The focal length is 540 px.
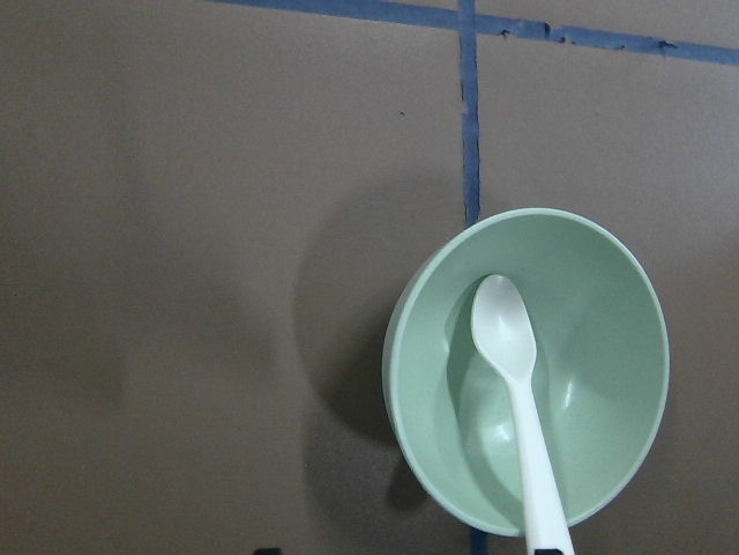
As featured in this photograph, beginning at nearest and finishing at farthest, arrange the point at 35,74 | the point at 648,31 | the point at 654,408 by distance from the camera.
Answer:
the point at 35,74, the point at 654,408, the point at 648,31

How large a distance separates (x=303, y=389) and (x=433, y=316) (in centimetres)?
6.9

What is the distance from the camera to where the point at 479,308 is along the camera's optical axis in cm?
26.0

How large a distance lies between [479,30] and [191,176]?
16.3 cm

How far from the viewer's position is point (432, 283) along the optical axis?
0.750 feet

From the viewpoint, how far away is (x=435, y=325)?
0.826ft

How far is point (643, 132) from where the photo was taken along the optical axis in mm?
306

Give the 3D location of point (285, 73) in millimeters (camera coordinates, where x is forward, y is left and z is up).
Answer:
(245, 38, 94)

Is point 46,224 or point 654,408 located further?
point 654,408

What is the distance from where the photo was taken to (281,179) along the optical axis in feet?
0.80

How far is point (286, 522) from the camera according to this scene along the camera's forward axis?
0.800ft

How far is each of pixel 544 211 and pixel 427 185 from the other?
0.06 metres

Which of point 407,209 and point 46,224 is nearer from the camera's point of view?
point 46,224

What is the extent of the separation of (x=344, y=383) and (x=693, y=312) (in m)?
0.21

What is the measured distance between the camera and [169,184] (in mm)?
229

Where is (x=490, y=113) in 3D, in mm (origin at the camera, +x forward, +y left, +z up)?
(276, -62, 86)

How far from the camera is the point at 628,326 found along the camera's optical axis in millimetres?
250

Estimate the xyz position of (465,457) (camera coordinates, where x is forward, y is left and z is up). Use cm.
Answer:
(25.1, -4.5, -8.2)

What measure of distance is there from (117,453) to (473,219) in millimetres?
195

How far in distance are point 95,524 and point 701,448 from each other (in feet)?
1.06

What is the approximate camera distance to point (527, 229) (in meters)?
0.23

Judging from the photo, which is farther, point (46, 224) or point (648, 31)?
point (648, 31)

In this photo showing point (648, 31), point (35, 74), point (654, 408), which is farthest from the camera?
point (648, 31)
